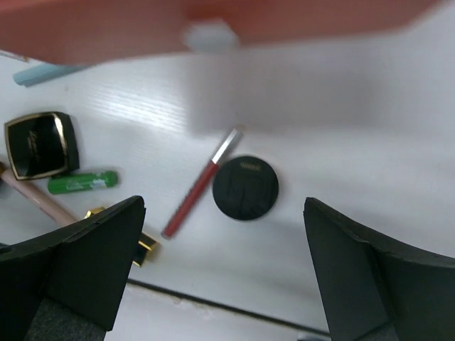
Copying the photo's arrangement of the round compact located at 245,182 and the black square compact located at 41,147 onto a shelf, which side would the round compact located at 245,182 occupy, right or left?
(A) left
(B) right
B
If this photo were flipped vertically, top to bottom, would the black square compact located at 41,147 be on the left or right side of the round compact located at 245,182?
(A) left
(B) right
A
